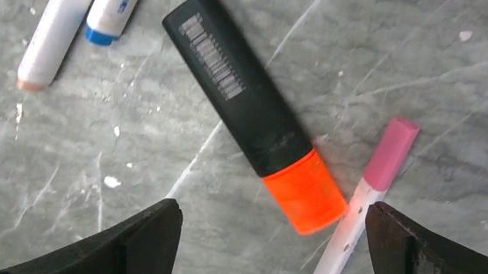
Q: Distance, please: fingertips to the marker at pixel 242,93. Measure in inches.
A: 1.9
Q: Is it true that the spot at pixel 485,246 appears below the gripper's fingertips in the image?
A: yes
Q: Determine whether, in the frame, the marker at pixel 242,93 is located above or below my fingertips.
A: above
